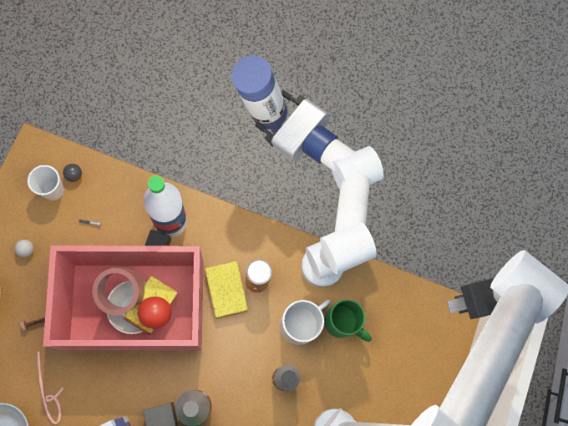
Query: Find the distance between the sponge at x=226, y=290 and the camera. Tell me briefly.
Result: About 1.47 meters.
Query: depth from camera for the surface at x=119, y=409
Tell me briefly.
Result: 1.42 meters or so.
Query: At what distance from the camera does the bottle at x=164, y=207 appear? Tell me briefly.
Result: Looks like 1.32 meters.
